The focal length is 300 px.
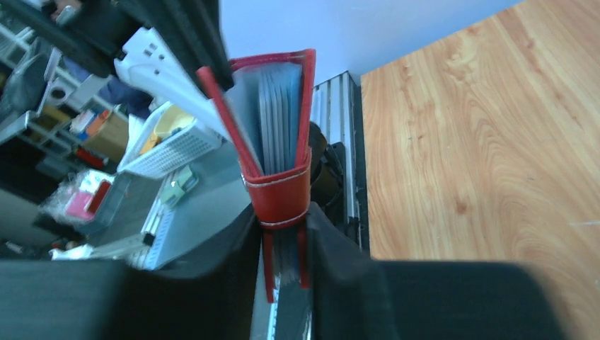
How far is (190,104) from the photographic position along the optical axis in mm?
355

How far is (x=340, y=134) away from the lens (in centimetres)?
55.2

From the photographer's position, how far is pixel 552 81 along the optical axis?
14.84 inches

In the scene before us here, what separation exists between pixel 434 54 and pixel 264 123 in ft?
1.727

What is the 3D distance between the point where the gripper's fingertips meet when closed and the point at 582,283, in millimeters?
282

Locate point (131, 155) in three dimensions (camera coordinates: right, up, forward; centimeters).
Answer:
(-48.2, 3.7, 88.3)

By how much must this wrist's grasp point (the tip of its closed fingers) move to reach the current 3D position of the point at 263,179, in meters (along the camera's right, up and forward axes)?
(-0.006, 0.016, -0.042)

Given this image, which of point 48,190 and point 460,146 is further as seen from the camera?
point 48,190

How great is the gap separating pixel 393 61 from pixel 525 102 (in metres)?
0.260

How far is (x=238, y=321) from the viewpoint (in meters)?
0.079

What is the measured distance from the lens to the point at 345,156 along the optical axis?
509 millimetres

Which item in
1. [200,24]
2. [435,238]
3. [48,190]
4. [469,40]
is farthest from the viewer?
[48,190]

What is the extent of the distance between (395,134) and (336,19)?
0.858 ft

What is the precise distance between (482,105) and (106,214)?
363.7 centimetres

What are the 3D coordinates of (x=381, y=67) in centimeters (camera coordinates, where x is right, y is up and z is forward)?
(16.6, 19.8, 59.8)

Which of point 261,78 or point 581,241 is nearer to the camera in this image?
point 261,78

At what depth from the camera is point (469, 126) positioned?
40.8 cm

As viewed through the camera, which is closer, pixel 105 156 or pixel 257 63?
pixel 257 63

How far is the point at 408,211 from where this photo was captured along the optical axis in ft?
1.272

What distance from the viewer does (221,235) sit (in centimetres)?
9.9

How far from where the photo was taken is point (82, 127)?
148.13 inches

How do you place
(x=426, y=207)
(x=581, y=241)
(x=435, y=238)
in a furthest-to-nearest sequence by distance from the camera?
(x=426, y=207)
(x=435, y=238)
(x=581, y=241)

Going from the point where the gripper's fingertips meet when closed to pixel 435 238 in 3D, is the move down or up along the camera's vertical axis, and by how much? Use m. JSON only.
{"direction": "down", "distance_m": 0.061}

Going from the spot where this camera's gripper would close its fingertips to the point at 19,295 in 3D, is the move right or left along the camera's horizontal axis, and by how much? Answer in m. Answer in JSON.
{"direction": "left", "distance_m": 0.023}

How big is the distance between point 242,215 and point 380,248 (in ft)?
0.983

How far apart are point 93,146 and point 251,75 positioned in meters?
4.661

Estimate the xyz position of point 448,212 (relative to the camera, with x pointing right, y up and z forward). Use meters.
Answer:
(0.178, -0.052, 0.357)
